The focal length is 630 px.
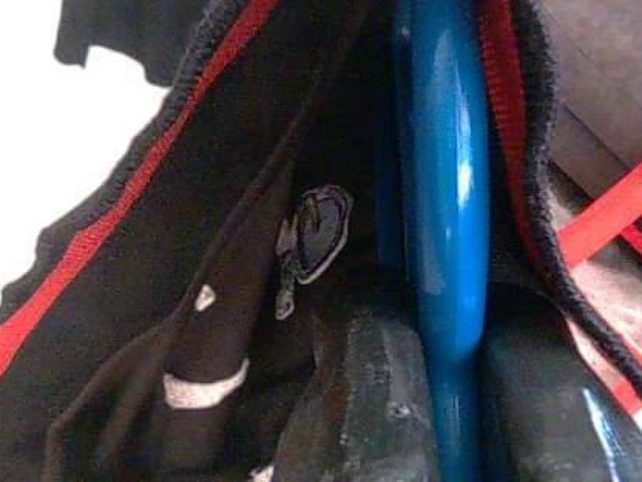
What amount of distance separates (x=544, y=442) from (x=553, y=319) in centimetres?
1.9

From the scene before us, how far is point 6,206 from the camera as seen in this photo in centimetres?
91.2

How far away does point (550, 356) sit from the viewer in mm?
67

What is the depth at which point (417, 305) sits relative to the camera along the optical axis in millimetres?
76

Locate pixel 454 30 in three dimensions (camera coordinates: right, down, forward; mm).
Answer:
(15, -23, 68)

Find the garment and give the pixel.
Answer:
(218, 281)

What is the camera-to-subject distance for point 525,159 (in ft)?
0.225

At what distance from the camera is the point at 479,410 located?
7.1 centimetres

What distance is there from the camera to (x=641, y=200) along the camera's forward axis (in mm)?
894

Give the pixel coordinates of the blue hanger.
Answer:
(439, 172)

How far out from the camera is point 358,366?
0.066 meters

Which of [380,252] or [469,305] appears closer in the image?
[469,305]

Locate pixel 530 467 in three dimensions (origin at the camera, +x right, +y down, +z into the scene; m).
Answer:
(0.020, 0.021, 0.058)

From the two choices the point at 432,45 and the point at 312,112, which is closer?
the point at 432,45

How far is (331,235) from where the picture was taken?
0.120 m

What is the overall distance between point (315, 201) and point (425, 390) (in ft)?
0.191
